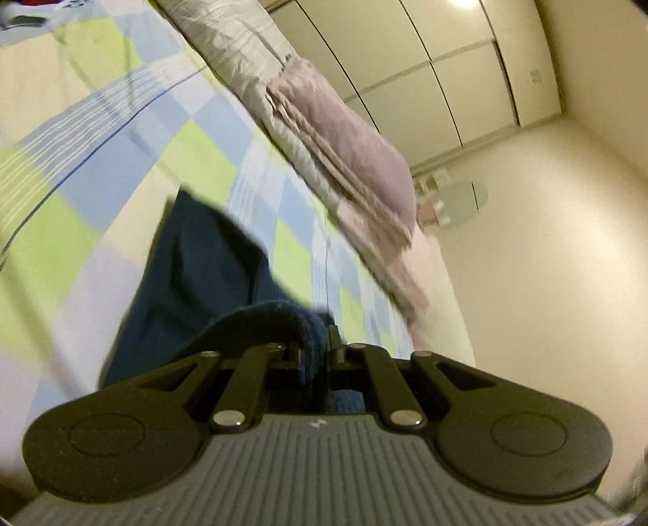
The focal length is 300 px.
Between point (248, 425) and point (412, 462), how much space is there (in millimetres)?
35

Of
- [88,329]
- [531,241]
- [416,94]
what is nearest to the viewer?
[88,329]

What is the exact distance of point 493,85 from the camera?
202.9 cm

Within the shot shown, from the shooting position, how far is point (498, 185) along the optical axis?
81.70 inches

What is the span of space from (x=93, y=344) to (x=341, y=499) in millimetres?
276

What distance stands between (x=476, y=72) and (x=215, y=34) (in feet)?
7.731

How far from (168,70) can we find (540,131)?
305.3 cm

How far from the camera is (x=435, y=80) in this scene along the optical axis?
6.565ft

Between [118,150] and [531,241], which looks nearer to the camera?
[118,150]

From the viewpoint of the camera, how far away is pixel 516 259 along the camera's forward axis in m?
1.624

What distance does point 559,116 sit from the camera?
2.124 meters

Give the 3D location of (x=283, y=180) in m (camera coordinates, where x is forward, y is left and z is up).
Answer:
(0.768, 0.101, 0.213)

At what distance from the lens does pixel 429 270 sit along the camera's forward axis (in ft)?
4.741

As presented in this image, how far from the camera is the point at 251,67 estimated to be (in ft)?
1.963

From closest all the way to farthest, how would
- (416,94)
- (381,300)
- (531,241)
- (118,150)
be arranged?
(118,150), (381,300), (531,241), (416,94)

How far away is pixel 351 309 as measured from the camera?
86.6cm

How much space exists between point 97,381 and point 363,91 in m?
2.390

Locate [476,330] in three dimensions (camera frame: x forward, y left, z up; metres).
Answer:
(1.476, -0.841, -0.375)

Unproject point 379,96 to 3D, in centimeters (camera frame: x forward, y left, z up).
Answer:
(210.3, -44.5, 130.0)

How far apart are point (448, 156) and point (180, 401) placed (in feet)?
9.676

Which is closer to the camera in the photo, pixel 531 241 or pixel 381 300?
pixel 381 300

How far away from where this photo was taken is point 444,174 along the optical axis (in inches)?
96.45
